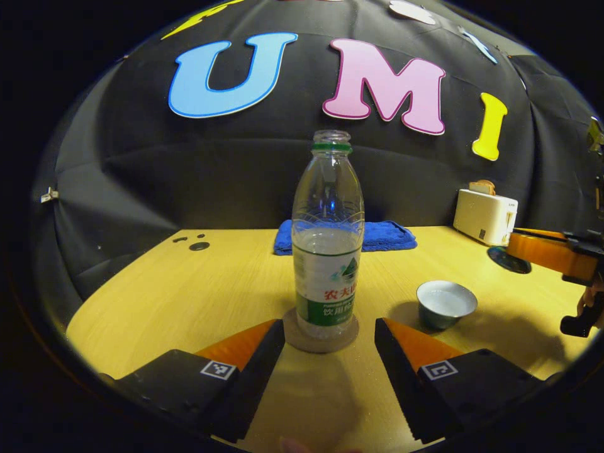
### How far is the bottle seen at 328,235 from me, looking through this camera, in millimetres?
The camera is 149 millimetres from the bottle seen at 328,235.

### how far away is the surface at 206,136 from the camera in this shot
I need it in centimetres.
Its depth is about 41.0 centimetres.

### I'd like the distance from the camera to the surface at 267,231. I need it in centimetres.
55.6 centimetres, roughly.

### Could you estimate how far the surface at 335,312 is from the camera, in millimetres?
I'd estimate 175 millimetres.

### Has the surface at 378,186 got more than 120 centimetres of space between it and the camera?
No

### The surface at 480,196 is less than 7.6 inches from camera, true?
No

